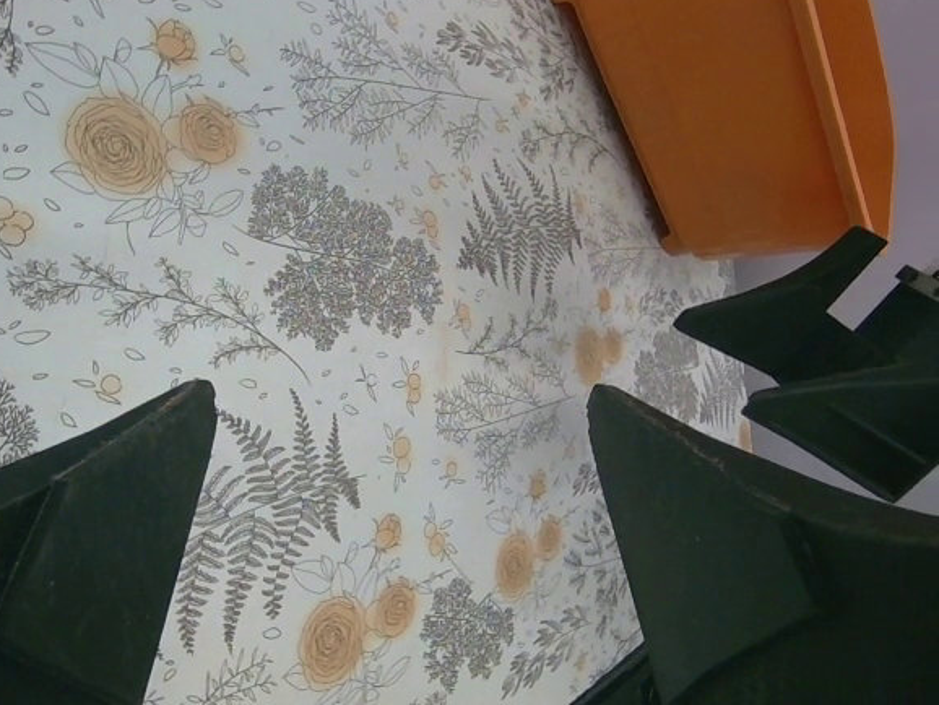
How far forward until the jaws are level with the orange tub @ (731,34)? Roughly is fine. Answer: 14 inches
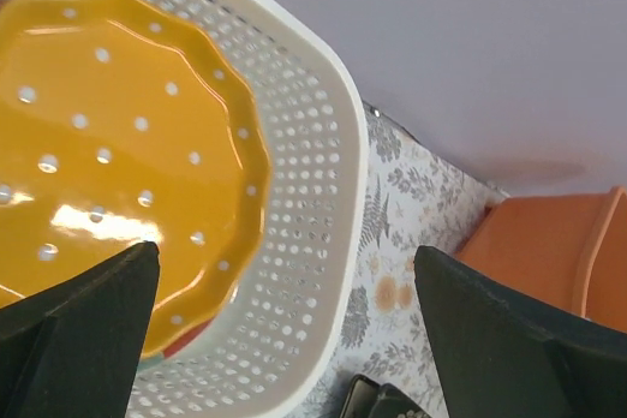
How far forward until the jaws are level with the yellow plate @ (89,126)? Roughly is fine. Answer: 4 inches
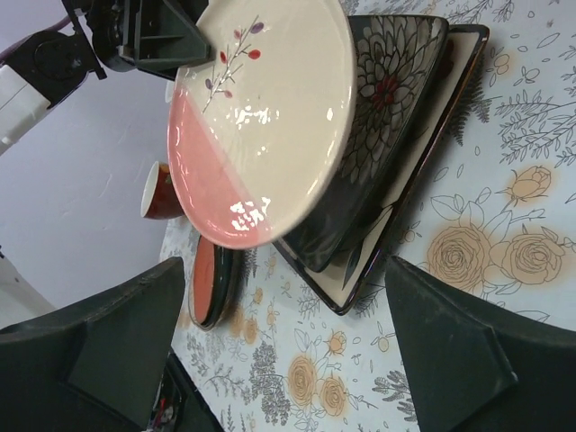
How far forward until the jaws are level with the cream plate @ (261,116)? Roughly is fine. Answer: 5 inches
